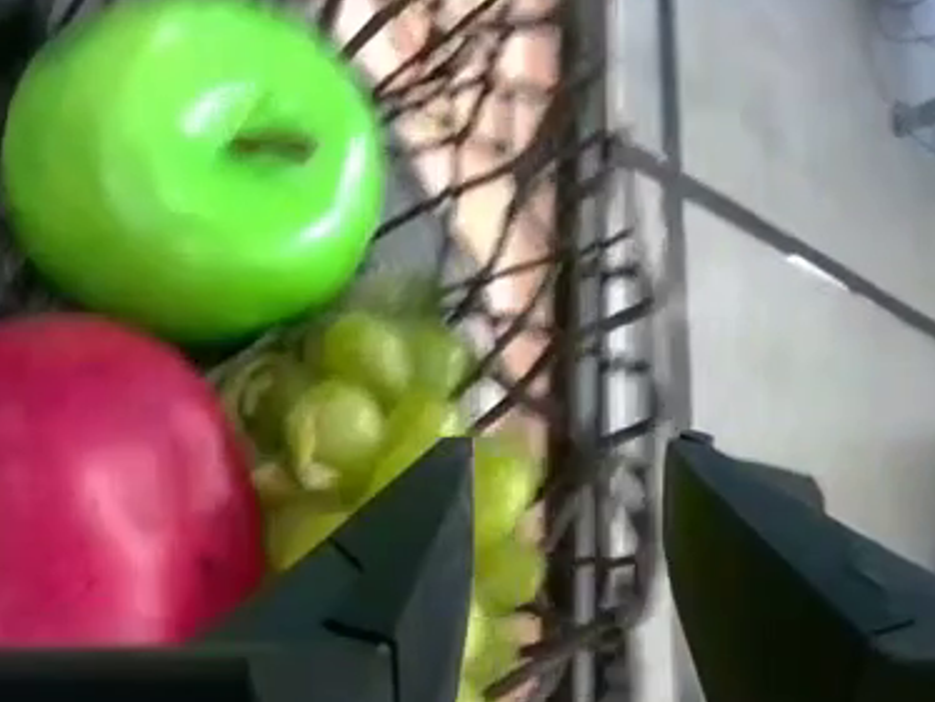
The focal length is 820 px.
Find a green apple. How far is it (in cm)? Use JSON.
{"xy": [196, 158], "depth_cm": 16.0}
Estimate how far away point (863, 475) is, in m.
2.060
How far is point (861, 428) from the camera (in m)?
2.111
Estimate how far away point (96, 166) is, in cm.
15.6
